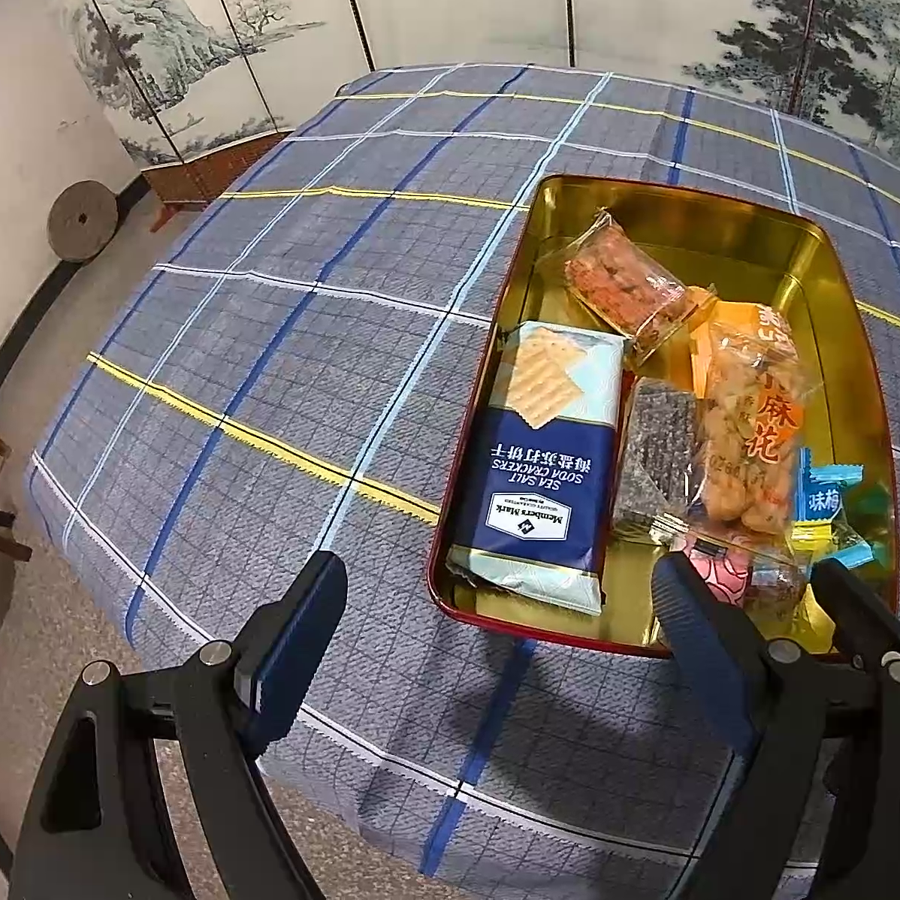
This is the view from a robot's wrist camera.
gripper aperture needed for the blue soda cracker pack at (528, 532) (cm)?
5.7 centimetres
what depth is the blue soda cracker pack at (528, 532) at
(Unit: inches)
6.5 inches
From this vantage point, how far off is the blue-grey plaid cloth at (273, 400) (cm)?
24.6 centimetres
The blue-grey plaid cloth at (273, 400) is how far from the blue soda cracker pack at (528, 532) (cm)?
17.3 centimetres
